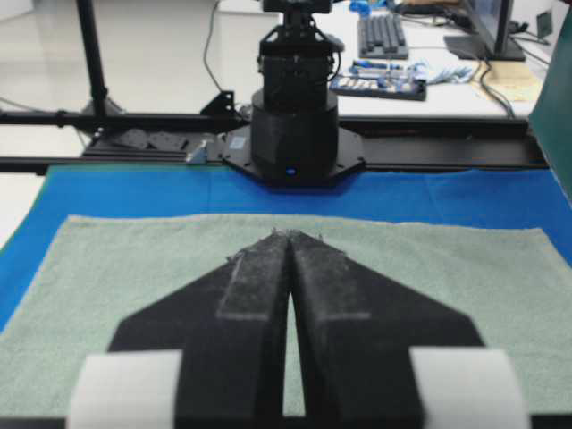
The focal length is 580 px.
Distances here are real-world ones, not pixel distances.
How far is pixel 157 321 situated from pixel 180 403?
15 mm

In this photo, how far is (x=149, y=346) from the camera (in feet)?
0.262

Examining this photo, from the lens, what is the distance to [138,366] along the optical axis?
0.255 ft

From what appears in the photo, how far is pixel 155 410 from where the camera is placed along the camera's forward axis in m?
0.077

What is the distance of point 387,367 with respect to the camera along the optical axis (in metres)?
0.087

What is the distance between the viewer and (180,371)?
78mm

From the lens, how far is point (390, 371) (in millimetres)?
86

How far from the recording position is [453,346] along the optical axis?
3.17 inches

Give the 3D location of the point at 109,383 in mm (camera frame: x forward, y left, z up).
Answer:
(77, 23, -21)

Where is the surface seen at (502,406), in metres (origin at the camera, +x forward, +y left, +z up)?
(0.078, -0.030, -0.025)

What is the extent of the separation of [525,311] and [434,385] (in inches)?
19.16

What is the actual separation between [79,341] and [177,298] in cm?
2.1

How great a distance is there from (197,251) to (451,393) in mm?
529

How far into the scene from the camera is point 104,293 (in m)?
0.541

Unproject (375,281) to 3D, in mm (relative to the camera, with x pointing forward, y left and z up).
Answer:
(108, -17, -11)

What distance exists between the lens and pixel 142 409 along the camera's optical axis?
0.254 feet
